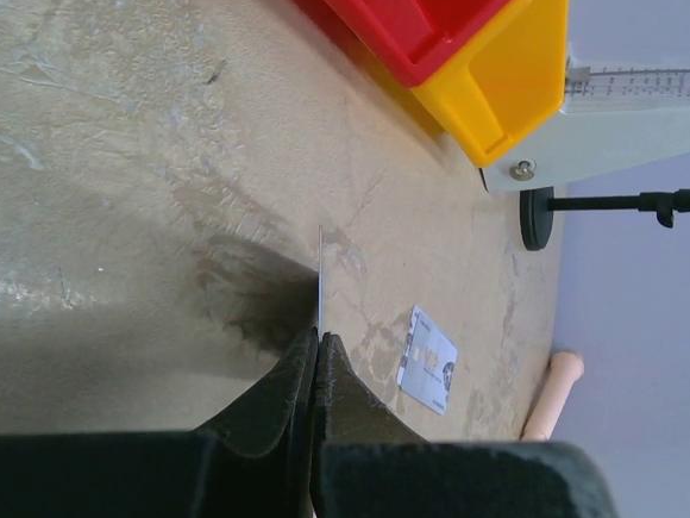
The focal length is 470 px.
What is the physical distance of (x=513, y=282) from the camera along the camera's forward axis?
527 mm

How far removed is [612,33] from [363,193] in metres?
0.48

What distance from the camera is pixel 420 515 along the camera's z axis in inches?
1.16

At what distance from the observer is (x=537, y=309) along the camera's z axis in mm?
639

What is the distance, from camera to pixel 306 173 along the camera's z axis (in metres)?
0.21

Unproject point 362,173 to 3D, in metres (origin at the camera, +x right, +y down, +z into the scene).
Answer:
(0.009, -0.046, 0.252)

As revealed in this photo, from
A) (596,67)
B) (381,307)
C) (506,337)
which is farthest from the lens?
(506,337)

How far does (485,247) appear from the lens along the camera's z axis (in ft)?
1.44

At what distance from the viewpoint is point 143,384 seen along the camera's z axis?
0.479ft

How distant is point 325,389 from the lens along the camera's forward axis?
96 mm

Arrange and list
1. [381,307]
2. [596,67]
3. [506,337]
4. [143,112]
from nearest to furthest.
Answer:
[143,112]
[381,307]
[596,67]
[506,337]

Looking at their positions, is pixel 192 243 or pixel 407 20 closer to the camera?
pixel 192 243

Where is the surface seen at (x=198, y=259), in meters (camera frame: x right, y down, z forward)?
(-0.052, 0.000, 0.163)

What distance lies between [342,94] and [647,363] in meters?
0.69

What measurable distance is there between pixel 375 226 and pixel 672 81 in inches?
10.02

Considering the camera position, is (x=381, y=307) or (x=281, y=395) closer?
(x=281, y=395)

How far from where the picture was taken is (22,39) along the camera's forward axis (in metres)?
0.12

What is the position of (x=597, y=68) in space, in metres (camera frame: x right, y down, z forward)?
(0.198, -0.149, 0.361)

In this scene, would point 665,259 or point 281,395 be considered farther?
point 665,259

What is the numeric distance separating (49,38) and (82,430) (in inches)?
4.22

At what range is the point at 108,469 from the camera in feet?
0.10

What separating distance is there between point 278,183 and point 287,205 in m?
0.01

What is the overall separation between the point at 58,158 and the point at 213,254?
59mm
